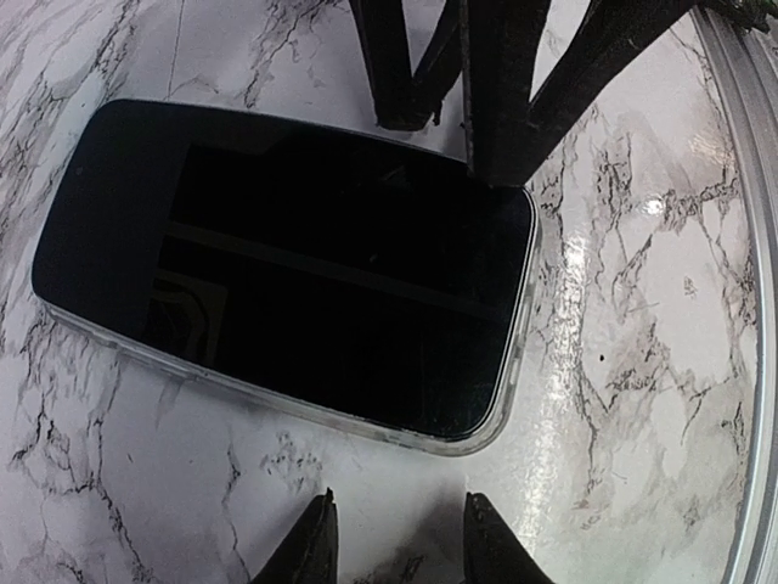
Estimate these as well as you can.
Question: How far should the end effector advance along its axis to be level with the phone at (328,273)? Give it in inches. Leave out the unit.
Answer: 1.1

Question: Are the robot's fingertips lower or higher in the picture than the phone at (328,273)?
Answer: lower

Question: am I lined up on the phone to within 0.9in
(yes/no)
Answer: no

